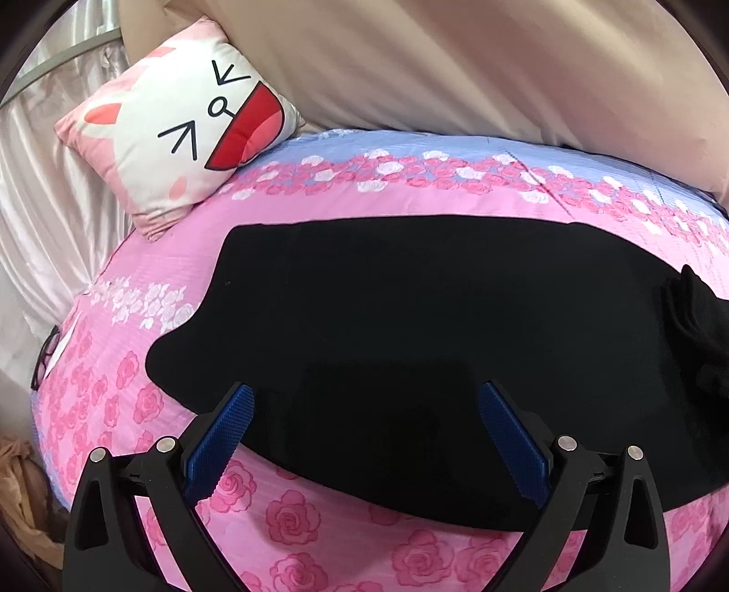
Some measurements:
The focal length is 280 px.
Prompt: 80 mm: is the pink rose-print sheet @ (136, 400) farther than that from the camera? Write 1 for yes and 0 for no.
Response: 1

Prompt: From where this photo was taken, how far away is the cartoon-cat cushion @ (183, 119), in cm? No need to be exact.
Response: 29 cm

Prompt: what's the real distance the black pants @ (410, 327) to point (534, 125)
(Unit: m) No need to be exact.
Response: 0.42 m

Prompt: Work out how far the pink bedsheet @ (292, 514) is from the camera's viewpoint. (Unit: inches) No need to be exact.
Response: 4 in

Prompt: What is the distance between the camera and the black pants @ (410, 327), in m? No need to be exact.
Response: 0.16 m

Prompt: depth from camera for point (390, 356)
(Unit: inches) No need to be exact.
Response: 6 in

